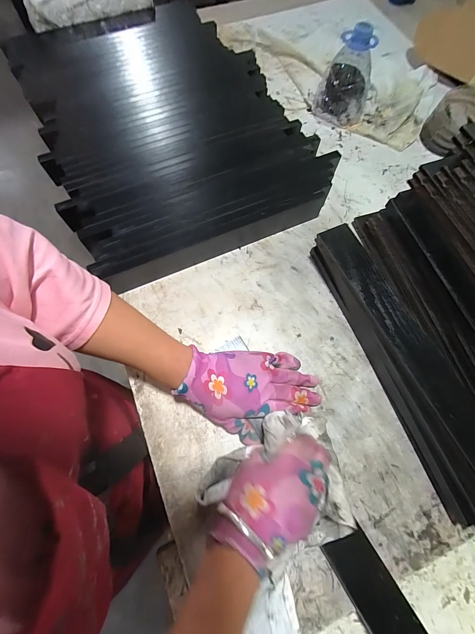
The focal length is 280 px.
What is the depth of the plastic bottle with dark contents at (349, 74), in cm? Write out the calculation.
Edges: (366, 21), (331, 124)
Physical size ≈ 20.0 cm
Size in the image = √((366 − 331)² + (124 − 21)²) = 109 px
Depth = focal length × physical size ÷ size in the image = 280 × 20.0 ÷ 109 = 51.4 cm
